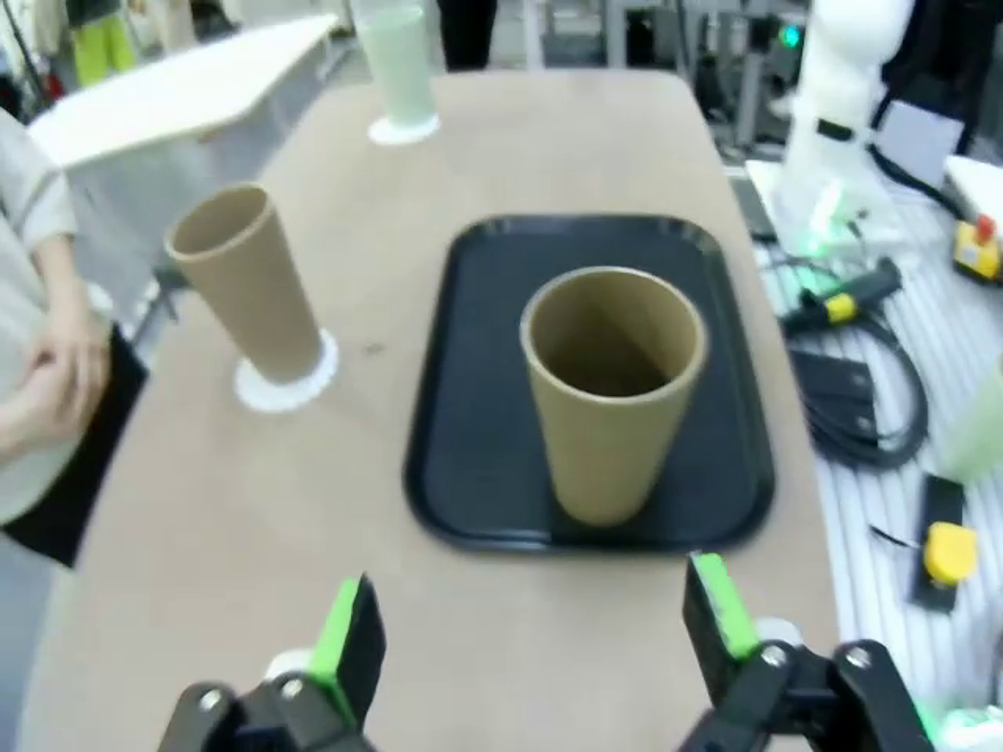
1. Suppose a life-size photo of the tan cup at <256, 293> is scaled to the real-world size of the black tray at <475, 466>. Does it get reduced?
No.
2. If a gripper is opened to exactly fit the tan cup at <256, 293> and then used on the black tray at <475, 466>, would the opening be too wide or too narrow?
Too narrow.
3. Facing the lens head-on, would the tan cup at <256, 293> be off to your right or left?
Right.
